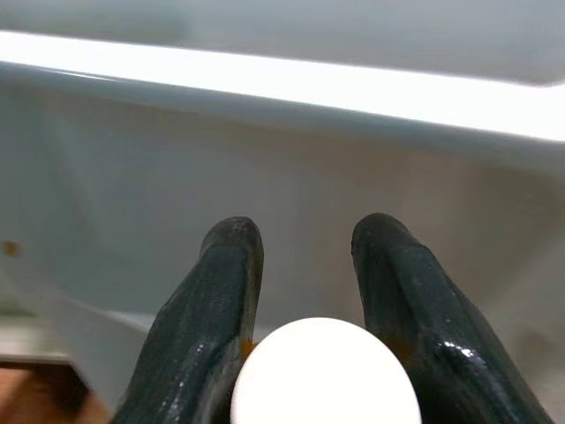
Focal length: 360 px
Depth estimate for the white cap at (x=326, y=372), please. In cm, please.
5.7 cm
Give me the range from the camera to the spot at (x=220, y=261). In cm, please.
7.0 cm
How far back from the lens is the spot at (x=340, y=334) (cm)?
6.2 cm
